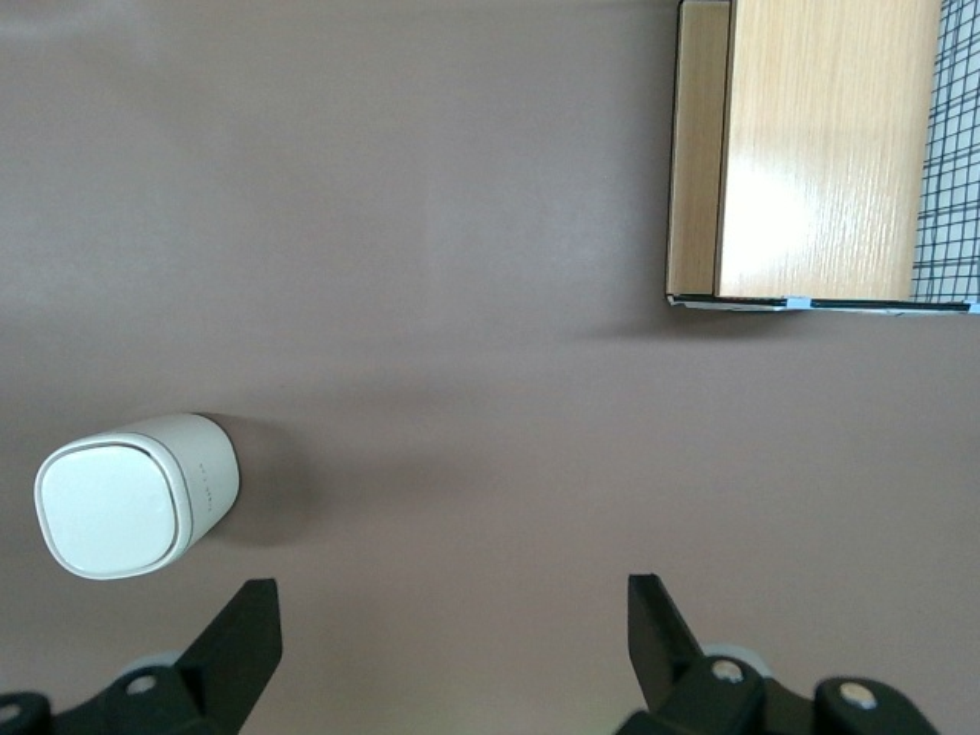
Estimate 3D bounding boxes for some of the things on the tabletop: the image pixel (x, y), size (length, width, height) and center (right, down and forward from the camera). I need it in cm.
white plastic canister: [132, 499], [12.9, 12.7, 13.6], [-32.8, 11.3, 57.9] cm

